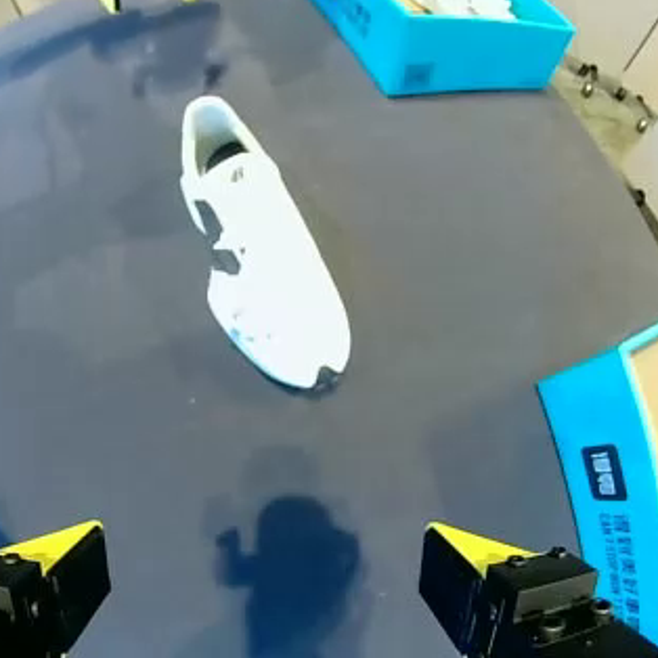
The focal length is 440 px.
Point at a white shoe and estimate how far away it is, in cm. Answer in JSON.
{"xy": [275, 304], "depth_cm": 36.0}
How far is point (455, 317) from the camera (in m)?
0.42
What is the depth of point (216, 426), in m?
0.41
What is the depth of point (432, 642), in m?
0.35
